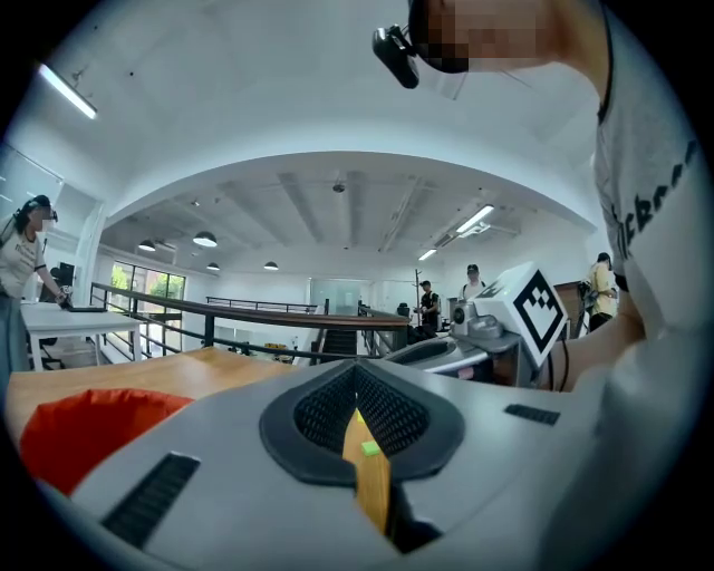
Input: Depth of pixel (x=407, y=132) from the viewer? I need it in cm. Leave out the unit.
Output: 110.0
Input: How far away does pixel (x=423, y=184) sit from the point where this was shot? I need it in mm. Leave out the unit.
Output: 2830
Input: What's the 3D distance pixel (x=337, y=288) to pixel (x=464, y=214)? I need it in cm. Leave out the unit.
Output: 438.4
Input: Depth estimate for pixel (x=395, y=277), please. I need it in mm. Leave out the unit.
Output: 5646
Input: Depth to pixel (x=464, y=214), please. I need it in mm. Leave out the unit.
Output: 3411
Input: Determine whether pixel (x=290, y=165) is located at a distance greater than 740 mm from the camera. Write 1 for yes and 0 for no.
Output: 1
